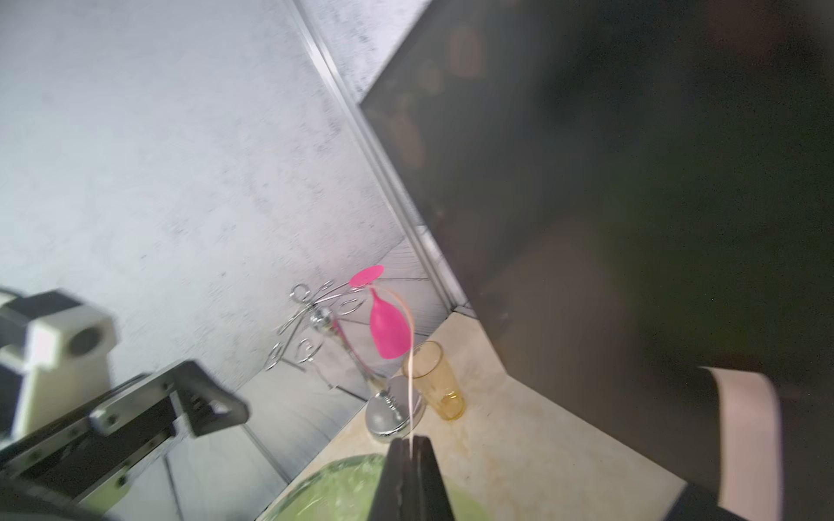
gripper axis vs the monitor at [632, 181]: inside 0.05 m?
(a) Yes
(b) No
(b)

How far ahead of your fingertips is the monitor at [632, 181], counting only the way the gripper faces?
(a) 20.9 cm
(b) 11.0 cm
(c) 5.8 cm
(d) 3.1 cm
(c)

